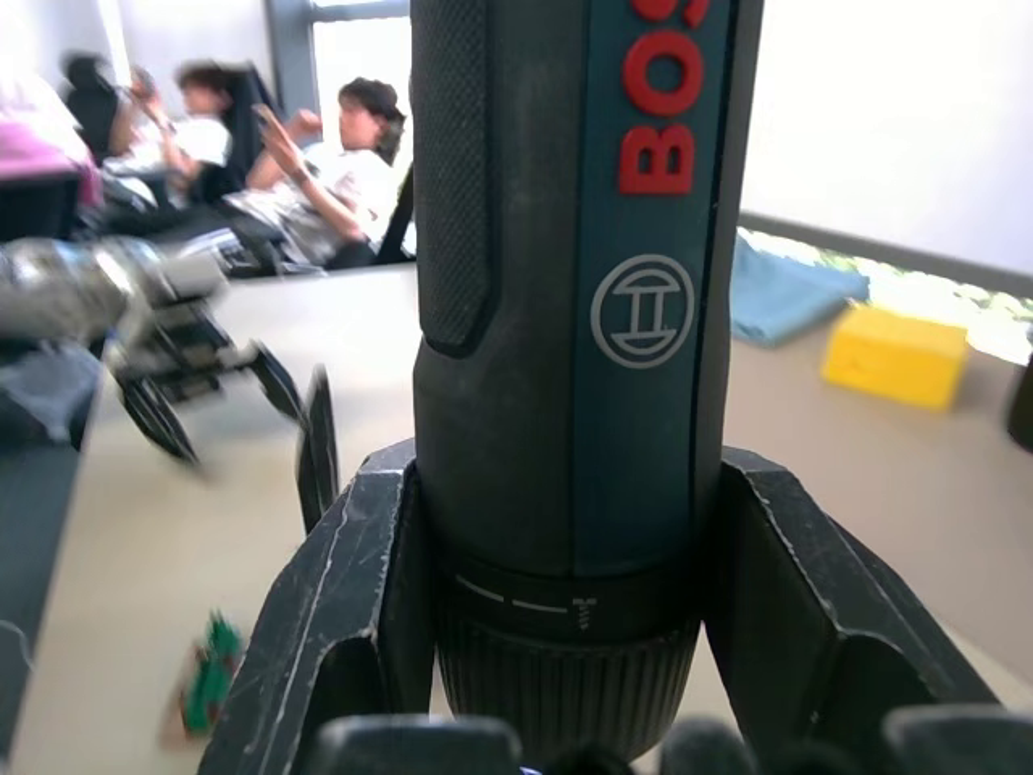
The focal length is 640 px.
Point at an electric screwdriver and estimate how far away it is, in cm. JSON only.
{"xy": [583, 125], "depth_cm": 5.7}
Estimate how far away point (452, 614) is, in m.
0.080
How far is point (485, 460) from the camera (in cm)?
6.8
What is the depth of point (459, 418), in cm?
6.8
